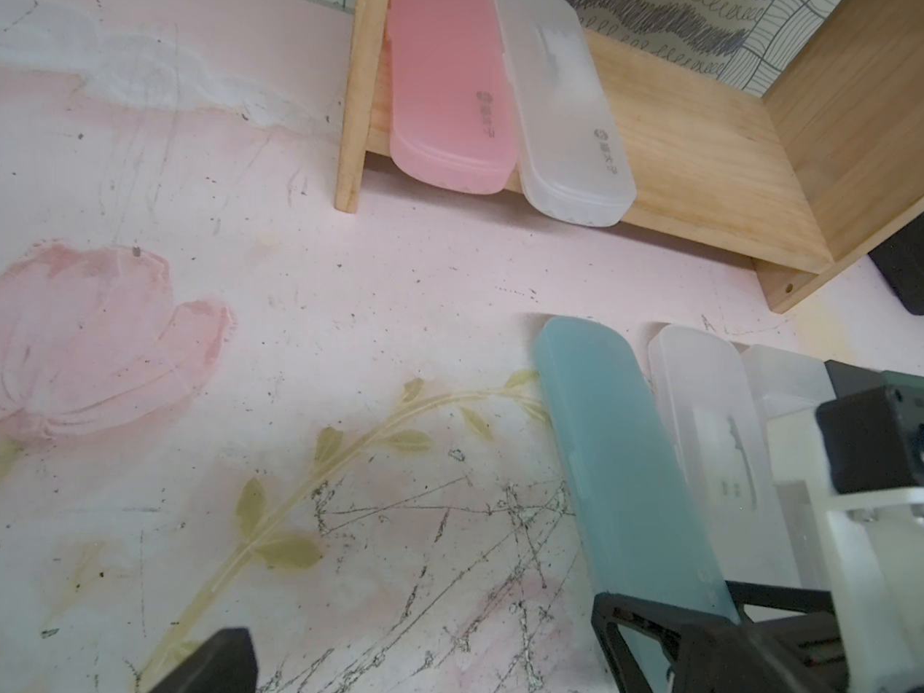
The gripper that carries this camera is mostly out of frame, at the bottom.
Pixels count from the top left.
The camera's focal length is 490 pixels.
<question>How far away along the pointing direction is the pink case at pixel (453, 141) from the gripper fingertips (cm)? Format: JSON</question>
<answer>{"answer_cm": 23.7}</answer>
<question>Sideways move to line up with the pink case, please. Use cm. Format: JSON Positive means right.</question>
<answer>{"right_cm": -1.8}</answer>
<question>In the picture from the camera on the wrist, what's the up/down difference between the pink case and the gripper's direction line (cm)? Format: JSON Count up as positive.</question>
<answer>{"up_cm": 7.4}</answer>
